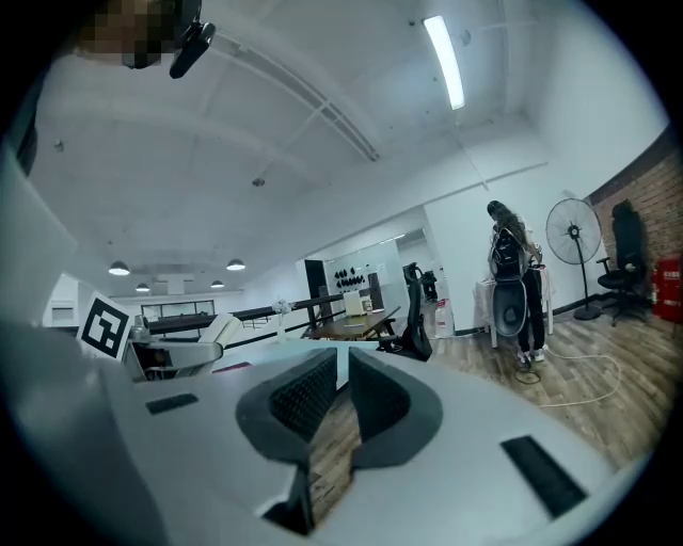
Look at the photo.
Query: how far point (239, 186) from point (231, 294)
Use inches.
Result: 191.9 in.
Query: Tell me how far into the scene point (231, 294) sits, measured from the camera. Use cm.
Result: 589.1 cm.
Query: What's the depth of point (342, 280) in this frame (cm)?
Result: 538.2 cm.
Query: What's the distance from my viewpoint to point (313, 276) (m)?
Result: 5.028 m.
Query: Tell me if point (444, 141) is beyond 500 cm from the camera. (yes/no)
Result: No.
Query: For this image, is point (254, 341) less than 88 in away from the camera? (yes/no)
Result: Yes.
